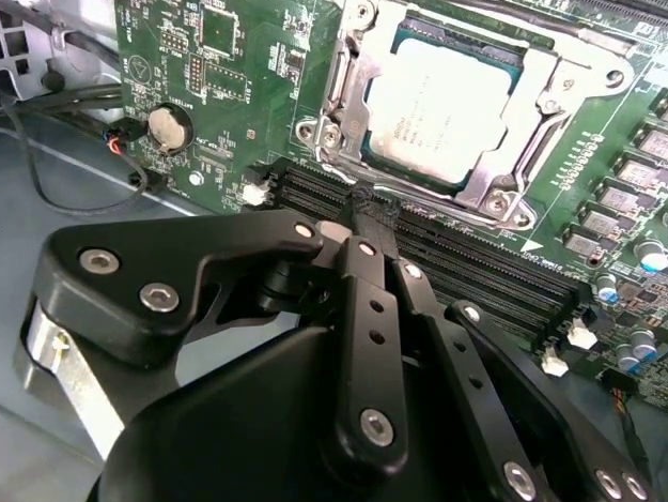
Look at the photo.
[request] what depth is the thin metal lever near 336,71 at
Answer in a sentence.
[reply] It's 154 millimeters away.
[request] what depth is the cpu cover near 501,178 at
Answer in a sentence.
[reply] It's 156 millimeters away.
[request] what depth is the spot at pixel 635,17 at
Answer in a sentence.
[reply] It's 119 millimeters away.
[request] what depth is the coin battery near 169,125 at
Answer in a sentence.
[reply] It's 195 millimeters away.
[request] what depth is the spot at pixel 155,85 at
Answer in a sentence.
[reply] It's 192 millimeters away.
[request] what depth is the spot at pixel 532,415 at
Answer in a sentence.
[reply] It's 95 millimeters away.
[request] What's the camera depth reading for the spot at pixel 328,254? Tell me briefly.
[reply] About 119 millimeters from the camera.
